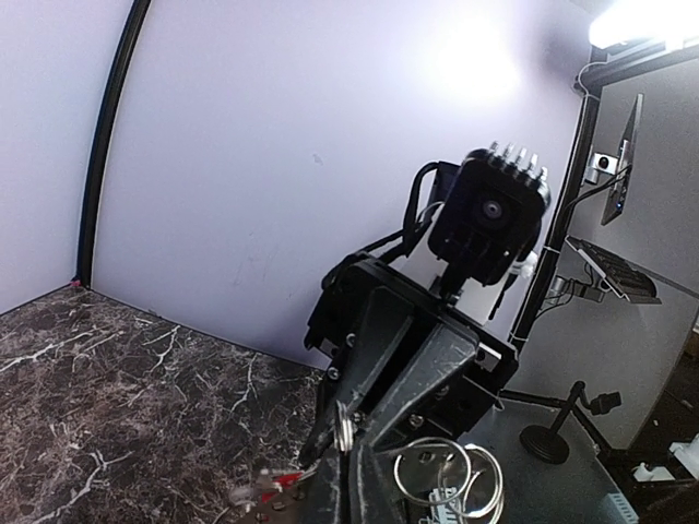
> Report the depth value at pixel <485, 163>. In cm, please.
12.1 cm, roughly.
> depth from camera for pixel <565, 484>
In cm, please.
Approximately 49.4 cm.
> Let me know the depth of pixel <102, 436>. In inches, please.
The depth is 14.7 in.
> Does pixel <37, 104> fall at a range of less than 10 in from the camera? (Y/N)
N
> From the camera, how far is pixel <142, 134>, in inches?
Depth: 28.1 in.
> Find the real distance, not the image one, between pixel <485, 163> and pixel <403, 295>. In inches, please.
2.7 in or so.
